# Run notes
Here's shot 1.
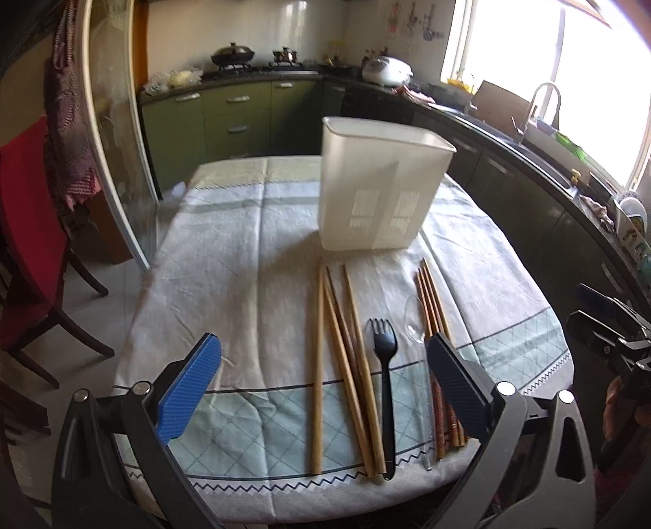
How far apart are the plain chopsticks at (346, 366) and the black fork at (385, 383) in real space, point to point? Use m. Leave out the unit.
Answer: 0.040
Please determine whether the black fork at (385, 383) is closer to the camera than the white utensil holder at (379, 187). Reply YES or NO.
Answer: YES.
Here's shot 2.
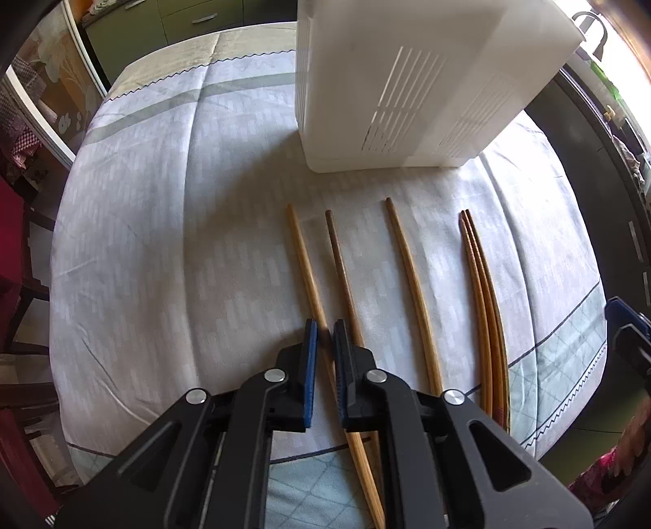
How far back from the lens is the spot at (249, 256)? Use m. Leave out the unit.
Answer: 0.135
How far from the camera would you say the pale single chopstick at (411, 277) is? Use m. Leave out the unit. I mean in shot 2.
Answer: 0.141
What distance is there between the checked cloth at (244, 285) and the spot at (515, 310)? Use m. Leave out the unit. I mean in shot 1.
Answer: 0.377
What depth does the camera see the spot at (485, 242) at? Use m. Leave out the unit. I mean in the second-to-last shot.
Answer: 0.384
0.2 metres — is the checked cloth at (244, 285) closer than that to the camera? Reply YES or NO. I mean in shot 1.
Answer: NO.
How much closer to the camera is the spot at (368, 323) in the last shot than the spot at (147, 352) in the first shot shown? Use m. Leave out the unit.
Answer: 0.070
